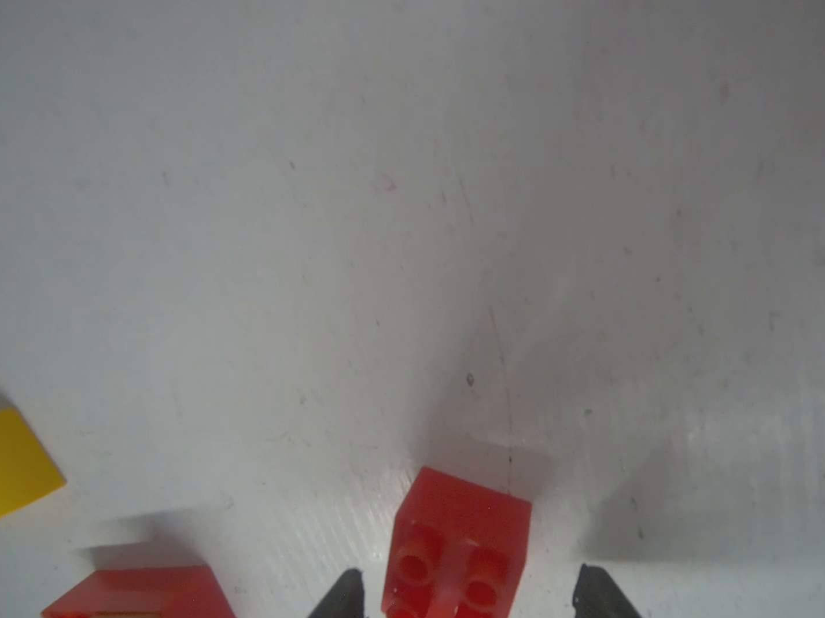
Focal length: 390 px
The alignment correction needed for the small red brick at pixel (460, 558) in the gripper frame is 1mm to the left and 11mm up.
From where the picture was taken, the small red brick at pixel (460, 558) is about 88mm away.
